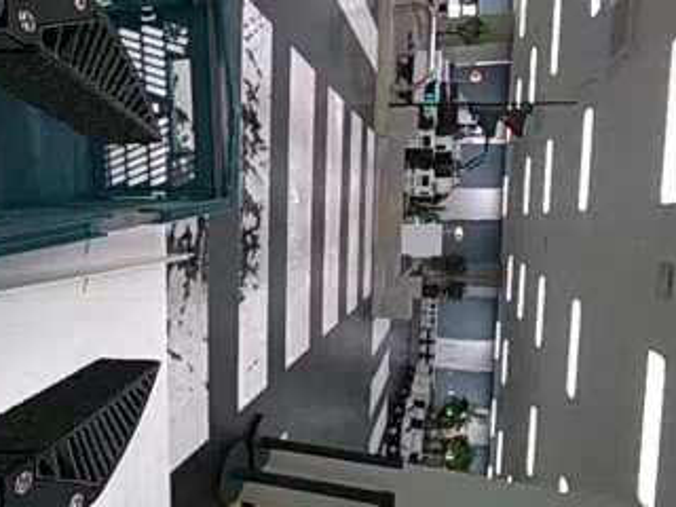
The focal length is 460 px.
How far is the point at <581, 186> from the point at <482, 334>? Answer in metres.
9.939 metres
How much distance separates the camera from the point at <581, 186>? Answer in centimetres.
593.9 centimetres
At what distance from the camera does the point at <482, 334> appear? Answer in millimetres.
15105 millimetres
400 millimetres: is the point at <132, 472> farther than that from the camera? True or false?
true
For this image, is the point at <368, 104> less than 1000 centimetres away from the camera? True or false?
true
